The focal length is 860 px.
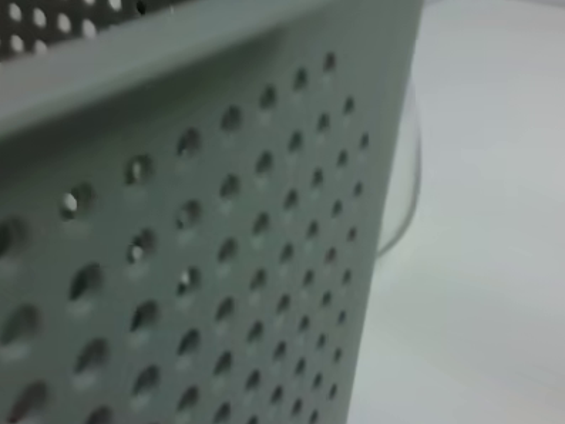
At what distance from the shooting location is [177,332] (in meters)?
0.12

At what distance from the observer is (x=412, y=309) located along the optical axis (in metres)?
0.34

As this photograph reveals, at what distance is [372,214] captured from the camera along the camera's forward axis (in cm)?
18.5

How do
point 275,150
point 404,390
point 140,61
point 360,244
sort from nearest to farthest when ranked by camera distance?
point 140,61, point 275,150, point 360,244, point 404,390

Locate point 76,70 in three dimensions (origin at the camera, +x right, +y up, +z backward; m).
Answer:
(-0.018, 0.013, -0.077)

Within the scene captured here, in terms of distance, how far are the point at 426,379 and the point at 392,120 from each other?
14.6cm

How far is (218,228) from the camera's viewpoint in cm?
12.0

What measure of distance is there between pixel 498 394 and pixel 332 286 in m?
0.14

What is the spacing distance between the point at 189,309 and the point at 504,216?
12.63 inches

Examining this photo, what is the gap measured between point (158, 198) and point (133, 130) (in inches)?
0.47

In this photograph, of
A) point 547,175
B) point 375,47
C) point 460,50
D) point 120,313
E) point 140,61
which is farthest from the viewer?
point 460,50

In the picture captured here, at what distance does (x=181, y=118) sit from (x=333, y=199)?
0.06 meters

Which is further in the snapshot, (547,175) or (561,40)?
(561,40)

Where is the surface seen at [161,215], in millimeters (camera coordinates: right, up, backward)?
(-15, 0, -106)

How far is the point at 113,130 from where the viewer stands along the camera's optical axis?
91mm

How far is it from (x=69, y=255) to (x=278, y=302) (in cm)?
6.6

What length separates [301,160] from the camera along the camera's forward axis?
14.1cm

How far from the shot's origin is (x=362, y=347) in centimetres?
31.4

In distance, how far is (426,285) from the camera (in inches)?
14.04

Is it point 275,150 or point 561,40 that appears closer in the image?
point 275,150

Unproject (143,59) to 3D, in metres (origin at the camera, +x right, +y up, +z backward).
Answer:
(-0.013, 0.014, -0.082)

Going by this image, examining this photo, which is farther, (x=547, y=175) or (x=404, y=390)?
(x=547, y=175)

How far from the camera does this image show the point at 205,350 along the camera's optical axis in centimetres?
12.7
